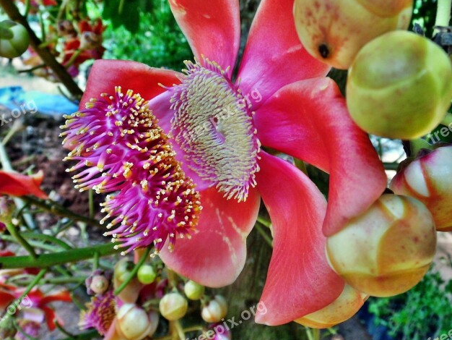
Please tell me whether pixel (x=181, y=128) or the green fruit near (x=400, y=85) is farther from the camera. Pixel (x=181, y=128)
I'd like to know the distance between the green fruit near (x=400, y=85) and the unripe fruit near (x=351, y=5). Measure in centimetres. 2.1cm
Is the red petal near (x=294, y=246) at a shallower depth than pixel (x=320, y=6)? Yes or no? No
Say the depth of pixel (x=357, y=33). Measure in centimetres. 13.8cm
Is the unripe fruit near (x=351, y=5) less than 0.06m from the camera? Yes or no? No
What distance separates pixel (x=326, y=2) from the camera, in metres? 0.138m
